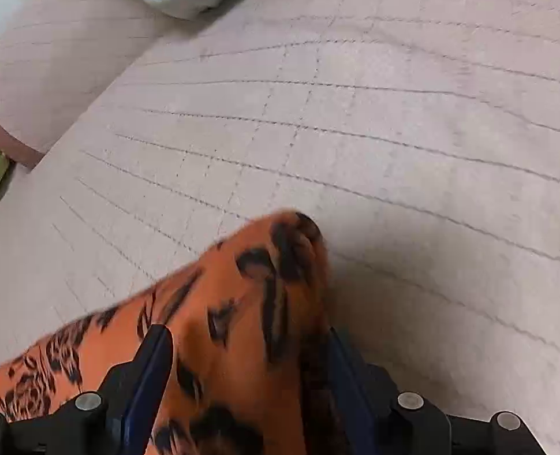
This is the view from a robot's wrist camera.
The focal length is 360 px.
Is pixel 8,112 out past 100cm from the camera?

No.

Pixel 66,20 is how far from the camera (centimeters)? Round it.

I'd estimate 39cm.

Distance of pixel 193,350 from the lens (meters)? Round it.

Around 0.11m.

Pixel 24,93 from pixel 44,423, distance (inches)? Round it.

I get 24in.

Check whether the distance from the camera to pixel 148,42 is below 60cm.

Yes.

